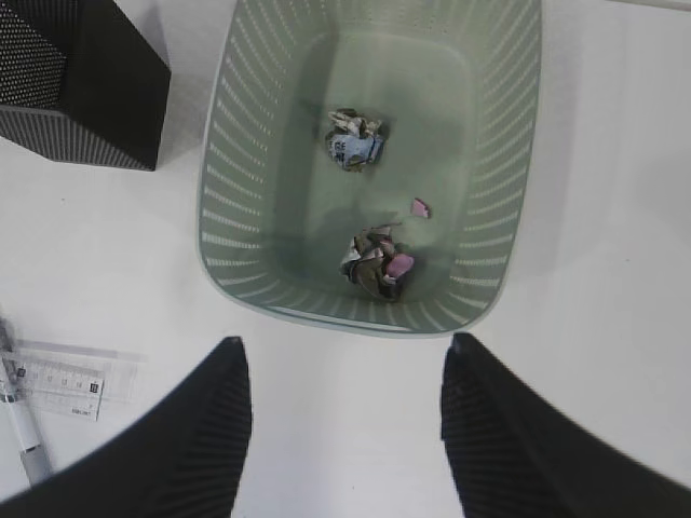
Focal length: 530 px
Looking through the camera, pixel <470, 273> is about 298 millimetres away.
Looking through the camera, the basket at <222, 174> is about 282 millimetres away.
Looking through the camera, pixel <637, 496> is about 62 millimetres away.
